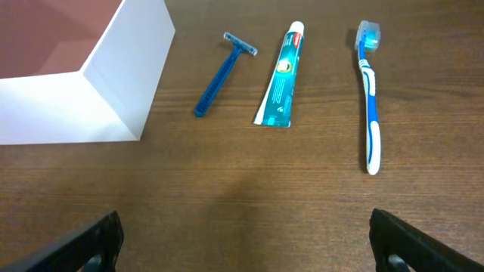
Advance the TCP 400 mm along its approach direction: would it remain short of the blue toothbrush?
nope

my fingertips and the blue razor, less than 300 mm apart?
yep

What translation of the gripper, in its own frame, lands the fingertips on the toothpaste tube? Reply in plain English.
42 mm to the right, 23 mm up and 187 mm forward, relative to the hand.

